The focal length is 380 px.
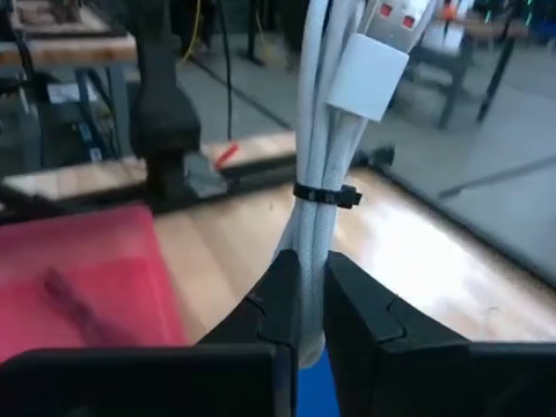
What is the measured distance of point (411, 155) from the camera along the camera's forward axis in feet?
9.23

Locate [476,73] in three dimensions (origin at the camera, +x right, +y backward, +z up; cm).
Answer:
(201.5, -377.3, 136.9)

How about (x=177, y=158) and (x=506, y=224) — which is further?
(x=506, y=224)

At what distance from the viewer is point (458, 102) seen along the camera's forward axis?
3.34 m

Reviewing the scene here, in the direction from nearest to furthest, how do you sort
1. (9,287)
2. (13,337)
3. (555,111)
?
(13,337), (9,287), (555,111)

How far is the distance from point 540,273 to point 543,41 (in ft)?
19.16

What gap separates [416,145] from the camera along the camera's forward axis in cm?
297.9

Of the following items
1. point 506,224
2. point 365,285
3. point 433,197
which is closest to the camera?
point 365,285

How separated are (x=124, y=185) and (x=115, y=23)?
1275mm

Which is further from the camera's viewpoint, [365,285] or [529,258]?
[529,258]

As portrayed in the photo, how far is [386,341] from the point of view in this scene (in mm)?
61

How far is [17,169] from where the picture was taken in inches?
77.32

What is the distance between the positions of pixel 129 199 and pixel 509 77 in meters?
5.54

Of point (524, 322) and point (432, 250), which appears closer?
point (524, 322)

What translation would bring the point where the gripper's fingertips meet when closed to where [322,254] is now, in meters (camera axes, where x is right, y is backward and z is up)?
(0.000, 0.011, 0.006)

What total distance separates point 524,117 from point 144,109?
419.9cm

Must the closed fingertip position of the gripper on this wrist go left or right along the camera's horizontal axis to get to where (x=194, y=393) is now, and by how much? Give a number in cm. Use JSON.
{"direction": "left", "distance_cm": 1.9}

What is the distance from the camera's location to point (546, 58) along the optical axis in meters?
5.07

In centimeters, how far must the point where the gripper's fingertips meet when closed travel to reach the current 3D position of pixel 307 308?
1.6

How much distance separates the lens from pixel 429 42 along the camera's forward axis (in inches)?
131.76

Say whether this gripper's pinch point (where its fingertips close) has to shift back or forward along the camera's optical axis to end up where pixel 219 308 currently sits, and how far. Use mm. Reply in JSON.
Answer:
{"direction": "forward", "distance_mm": 306}

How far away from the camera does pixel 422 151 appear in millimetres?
2904

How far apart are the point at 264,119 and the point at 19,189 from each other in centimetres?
282.7

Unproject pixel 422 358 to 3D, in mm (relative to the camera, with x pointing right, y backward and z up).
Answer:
(19, -48, -19)

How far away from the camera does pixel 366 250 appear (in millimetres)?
517

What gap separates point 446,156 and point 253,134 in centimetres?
148.6

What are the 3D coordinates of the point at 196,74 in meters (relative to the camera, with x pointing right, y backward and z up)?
(-0.858, -3.970, 1.411)
